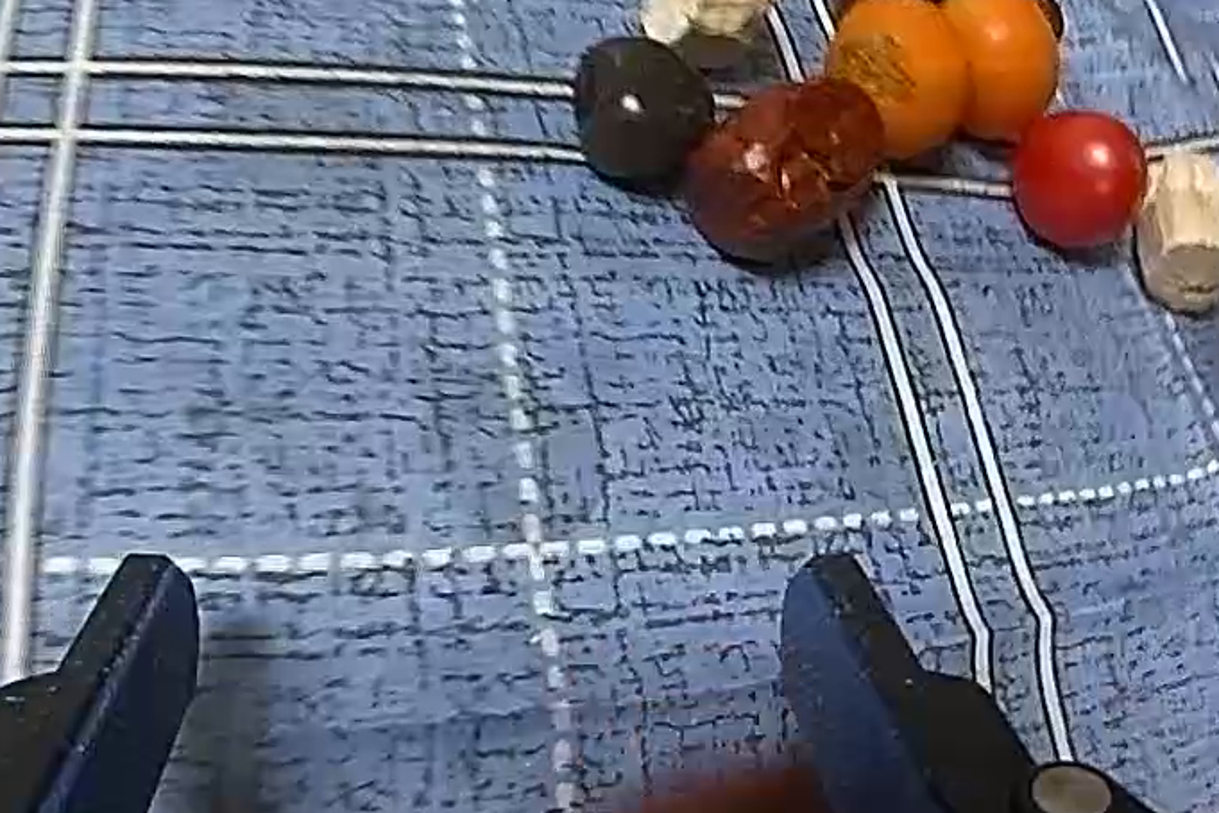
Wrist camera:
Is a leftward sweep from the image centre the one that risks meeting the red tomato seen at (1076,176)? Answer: No.
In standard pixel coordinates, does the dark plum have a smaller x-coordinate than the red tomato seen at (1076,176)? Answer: Yes.
